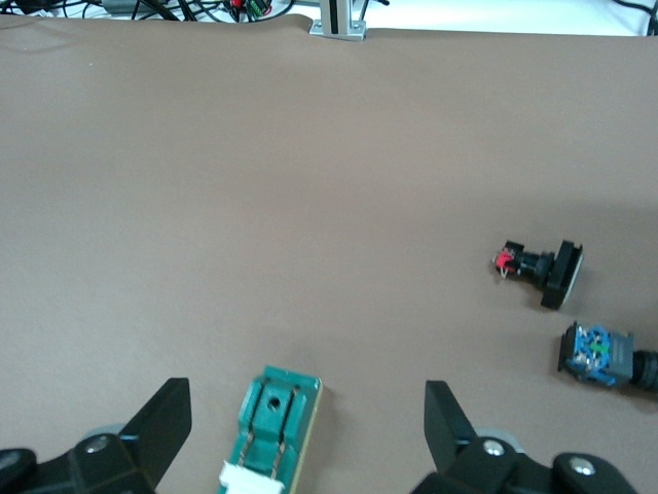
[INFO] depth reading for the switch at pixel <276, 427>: 257 mm
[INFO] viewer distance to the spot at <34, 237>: 417 mm
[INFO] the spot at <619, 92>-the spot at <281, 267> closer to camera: the spot at <281, 267>
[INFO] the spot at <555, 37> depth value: 543 mm
